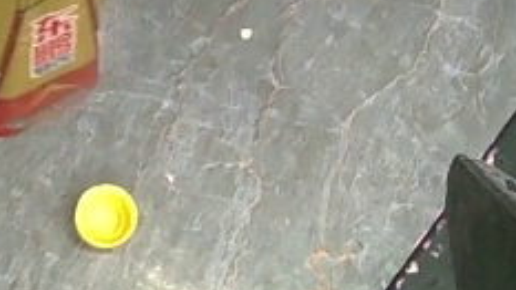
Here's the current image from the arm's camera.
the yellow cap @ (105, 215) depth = 43.3 cm.
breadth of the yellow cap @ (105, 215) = 3.1 cm.
